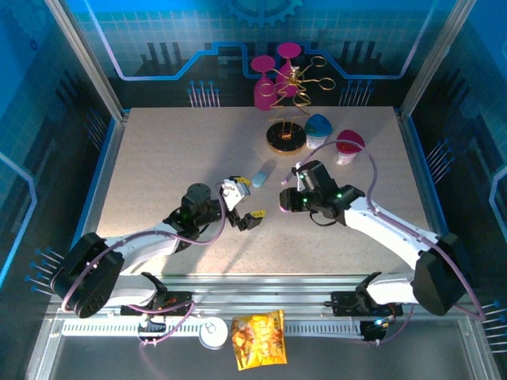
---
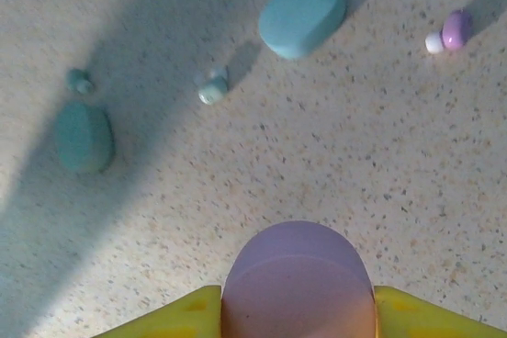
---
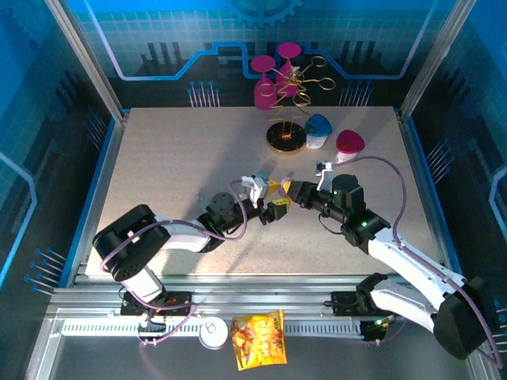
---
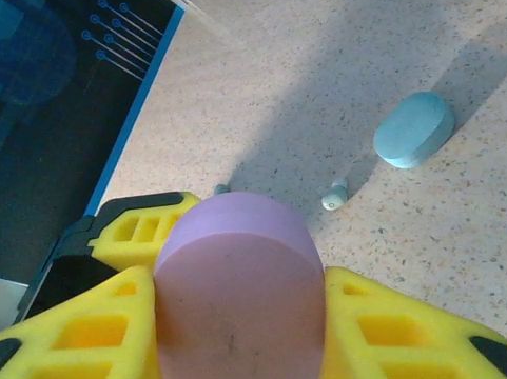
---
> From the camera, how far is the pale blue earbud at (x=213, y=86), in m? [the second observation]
0.254 metres
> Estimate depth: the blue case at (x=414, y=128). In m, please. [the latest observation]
0.293 metres
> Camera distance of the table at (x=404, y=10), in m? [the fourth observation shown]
0.388 metres
